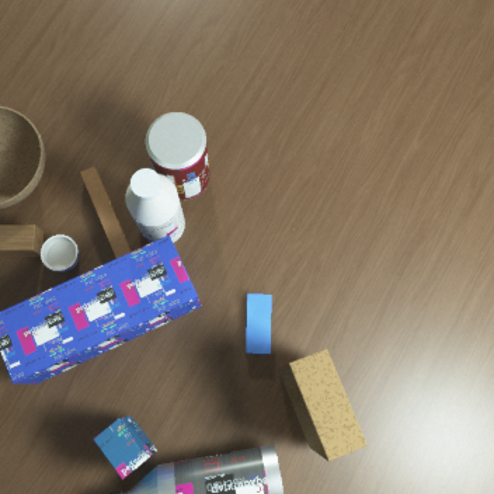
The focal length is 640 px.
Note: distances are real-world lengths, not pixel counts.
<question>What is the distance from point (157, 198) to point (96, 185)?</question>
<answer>about 15.7 centimetres</answer>
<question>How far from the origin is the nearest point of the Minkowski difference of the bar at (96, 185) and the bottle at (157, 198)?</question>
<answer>about 2.0 centimetres</answer>
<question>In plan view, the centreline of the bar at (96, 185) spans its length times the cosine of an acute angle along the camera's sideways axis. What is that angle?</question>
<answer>about 65 degrees</answer>
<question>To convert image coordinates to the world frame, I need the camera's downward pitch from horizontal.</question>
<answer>about 77 degrees</answer>
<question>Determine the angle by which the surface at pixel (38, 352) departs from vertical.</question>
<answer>about 90 degrees</answer>
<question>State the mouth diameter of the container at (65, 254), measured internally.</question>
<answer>about 4.0 centimetres</answer>
